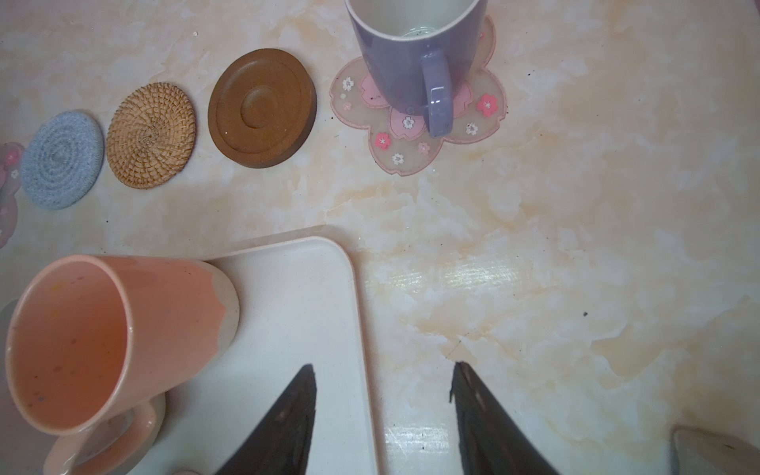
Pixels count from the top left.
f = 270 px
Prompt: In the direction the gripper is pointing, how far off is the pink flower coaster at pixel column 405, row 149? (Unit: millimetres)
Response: 174 millimetres

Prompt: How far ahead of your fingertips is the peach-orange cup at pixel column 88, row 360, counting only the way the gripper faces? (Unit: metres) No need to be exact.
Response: 0.06 metres

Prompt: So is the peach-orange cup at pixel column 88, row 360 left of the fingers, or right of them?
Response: left

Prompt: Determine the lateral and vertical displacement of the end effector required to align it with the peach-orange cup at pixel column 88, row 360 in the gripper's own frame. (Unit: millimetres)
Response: 200 millimetres to the left, then 66 millimetres down

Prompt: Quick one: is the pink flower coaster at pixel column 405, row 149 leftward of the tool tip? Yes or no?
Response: no

